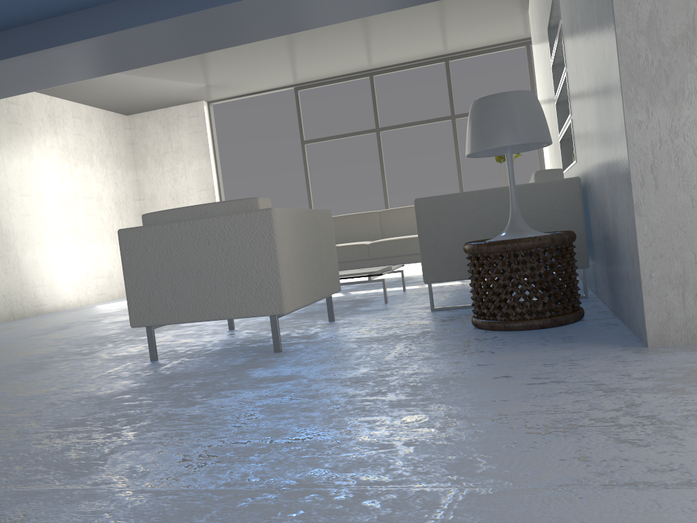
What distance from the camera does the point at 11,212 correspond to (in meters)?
6.35

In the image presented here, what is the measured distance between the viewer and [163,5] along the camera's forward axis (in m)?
0.71

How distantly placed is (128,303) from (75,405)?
741mm

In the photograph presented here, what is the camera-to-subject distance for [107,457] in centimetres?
139

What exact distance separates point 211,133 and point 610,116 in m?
6.96

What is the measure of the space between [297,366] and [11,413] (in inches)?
37.3

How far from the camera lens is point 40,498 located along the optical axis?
1194 millimetres

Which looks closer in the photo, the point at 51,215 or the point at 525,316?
the point at 525,316

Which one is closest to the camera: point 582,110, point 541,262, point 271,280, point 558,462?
point 558,462

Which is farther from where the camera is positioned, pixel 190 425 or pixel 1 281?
pixel 1 281

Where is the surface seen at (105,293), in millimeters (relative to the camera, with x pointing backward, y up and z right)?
(-7646, -401, -3074)

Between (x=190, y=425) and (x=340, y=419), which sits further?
(x=190, y=425)

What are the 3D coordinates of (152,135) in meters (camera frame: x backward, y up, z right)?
(-8.39, 1.76, -2.73)

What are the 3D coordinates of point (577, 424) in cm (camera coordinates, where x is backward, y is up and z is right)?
(-124, -33, 47)

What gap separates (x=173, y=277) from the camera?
2.58 meters

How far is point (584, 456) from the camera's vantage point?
1.08m

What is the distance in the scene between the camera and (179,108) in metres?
8.25

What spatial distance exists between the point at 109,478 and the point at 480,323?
1579mm

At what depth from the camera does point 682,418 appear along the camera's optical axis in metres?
1.20

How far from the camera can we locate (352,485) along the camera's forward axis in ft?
3.53

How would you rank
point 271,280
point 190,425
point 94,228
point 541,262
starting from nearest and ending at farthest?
point 190,425, point 541,262, point 271,280, point 94,228

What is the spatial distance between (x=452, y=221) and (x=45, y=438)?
206cm

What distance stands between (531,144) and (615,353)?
111cm
